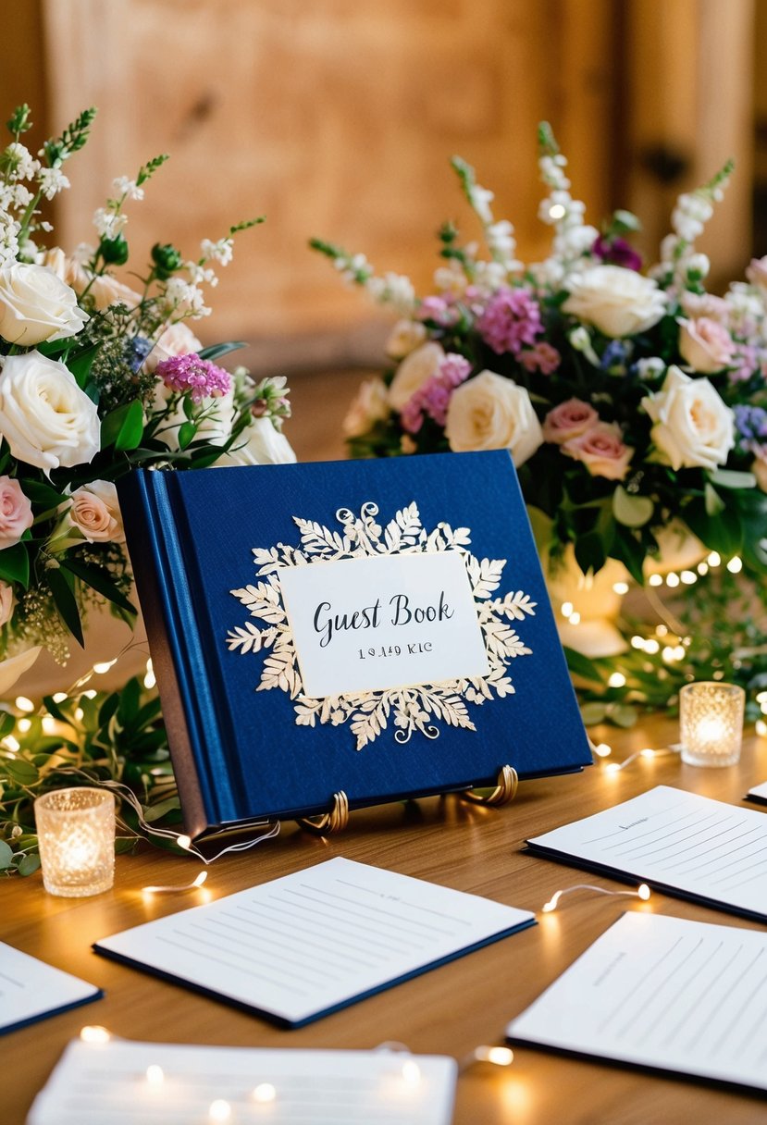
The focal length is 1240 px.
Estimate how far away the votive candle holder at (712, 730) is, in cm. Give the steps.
Endpoints: (711, 681), (711, 768)
Physical size ≈ 8.7 cm
Size in the image = 768 − 681 = 87 px
Depth = focal length × physical size ÷ size in the image = 1240 × 8.7 ÷ 87 = 124.0 cm
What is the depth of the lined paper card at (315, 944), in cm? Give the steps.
Endpoints: (94, 946), (533, 916)
Physical size ≈ 30.2 cm
Size in the image = √((533 − 94)² + (946 − 916)²) = 440 px
Depth = focal length × physical size ÷ size in the image = 1240 × 30.2 ÷ 440 = 85.1 cm
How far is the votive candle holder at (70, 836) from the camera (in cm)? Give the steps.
Endpoints: (75, 787), (75, 898)
Physical size ≈ 8.4 cm
Size in the image = 898 − 787 = 111 px
Depth = focal length × physical size ÷ size in the image = 1240 × 8.4 ÷ 111 = 93.8 cm
